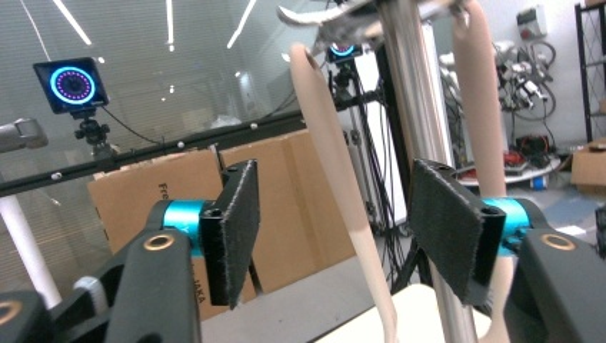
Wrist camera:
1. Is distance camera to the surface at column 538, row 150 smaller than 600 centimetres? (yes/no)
yes
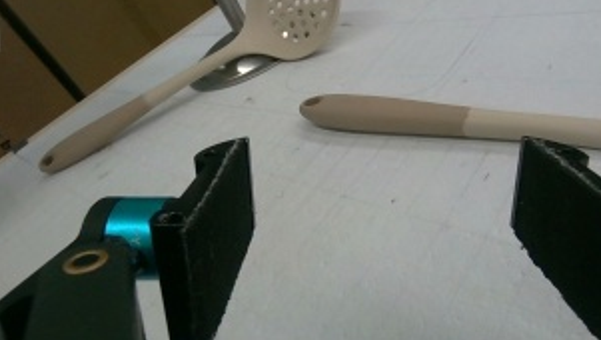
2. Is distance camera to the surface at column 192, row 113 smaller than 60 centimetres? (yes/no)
yes
